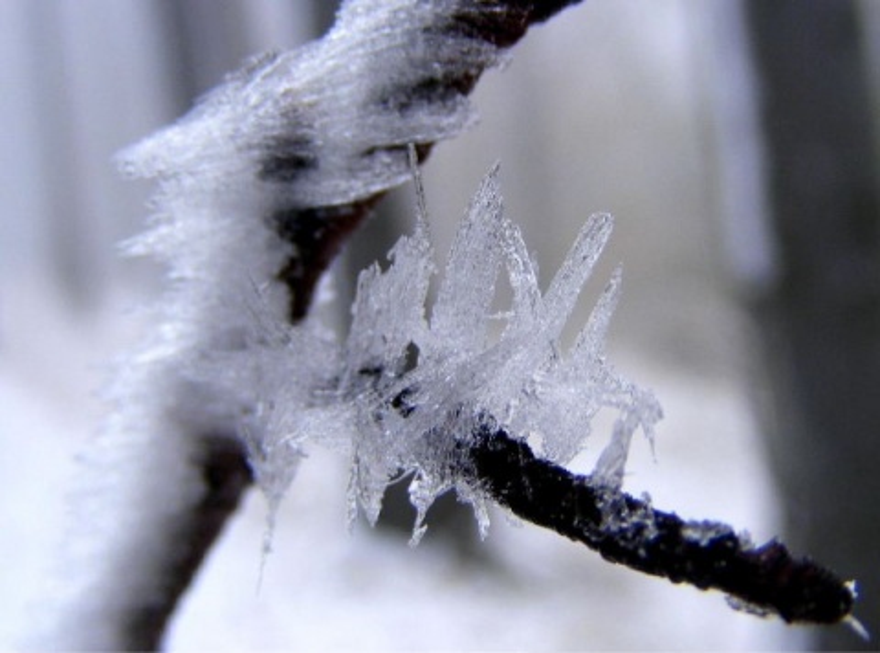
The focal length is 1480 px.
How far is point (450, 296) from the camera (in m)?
0.104
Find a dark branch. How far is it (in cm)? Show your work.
Position in the image: (655, 534)
Endpoints: (468, 461), (849, 611)
Size in pixels = sqrt((849 - 468)**2 + (611 - 461)**2) = 409 px
Physical size ~ 2.4 cm
Depth = focal length * physical size / size in pixels = 1480 * 2.4 / 409 = 8.7 cm
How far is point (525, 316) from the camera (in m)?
0.104
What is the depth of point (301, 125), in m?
0.112
